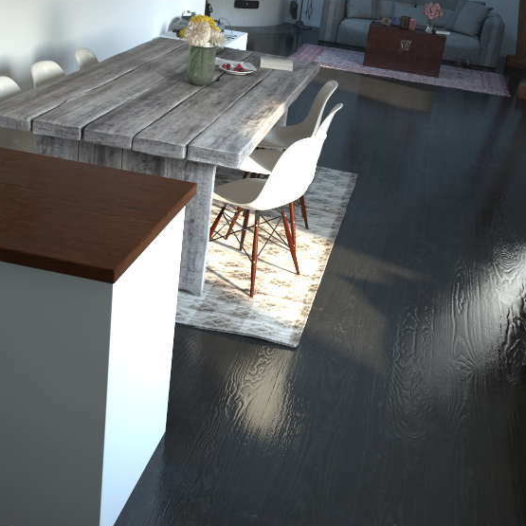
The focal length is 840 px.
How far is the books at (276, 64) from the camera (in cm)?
532.9
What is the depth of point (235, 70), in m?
4.969
